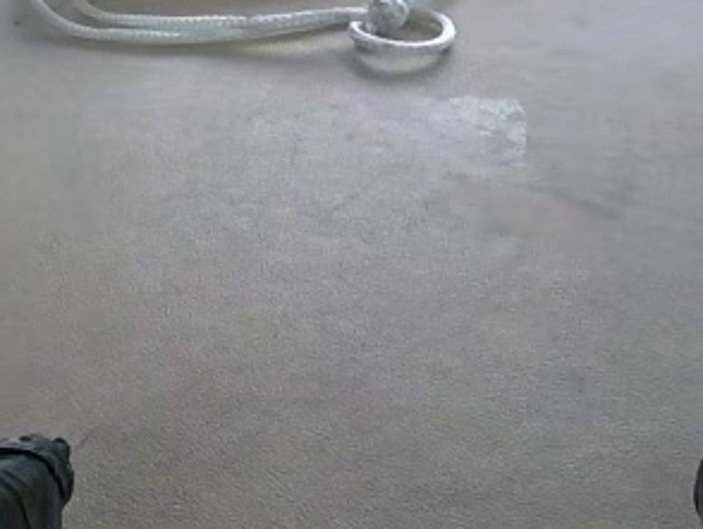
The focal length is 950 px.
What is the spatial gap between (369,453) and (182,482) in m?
0.02

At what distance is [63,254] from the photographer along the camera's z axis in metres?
0.16

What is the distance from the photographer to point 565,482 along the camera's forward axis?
0.12 metres

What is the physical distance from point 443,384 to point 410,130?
7.2 cm

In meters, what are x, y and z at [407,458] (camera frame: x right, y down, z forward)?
(0.007, 0.025, 0.120)

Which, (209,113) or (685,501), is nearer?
(685,501)

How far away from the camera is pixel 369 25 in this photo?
214mm

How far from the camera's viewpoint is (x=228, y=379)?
0.13 meters

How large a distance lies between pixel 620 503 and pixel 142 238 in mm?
92

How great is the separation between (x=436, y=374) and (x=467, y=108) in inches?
3.04

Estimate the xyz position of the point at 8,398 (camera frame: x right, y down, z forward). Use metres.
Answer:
(-0.049, 0.019, 0.130)

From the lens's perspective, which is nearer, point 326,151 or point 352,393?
point 352,393

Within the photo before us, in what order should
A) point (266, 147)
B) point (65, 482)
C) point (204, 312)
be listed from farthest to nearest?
point (266, 147) → point (204, 312) → point (65, 482)

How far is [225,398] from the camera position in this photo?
0.13 m

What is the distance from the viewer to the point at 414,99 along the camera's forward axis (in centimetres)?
19.9

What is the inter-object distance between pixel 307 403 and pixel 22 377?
0.04 m

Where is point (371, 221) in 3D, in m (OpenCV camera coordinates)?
(0.003, -0.007, 0.167)

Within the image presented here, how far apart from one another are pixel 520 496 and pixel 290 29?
0.14m

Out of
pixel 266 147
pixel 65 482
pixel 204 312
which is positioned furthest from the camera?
pixel 266 147

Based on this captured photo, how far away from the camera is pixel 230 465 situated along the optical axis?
0.12 m

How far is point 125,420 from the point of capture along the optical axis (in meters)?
0.13

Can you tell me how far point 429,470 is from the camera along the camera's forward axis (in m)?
0.12

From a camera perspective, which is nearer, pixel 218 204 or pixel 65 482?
pixel 65 482
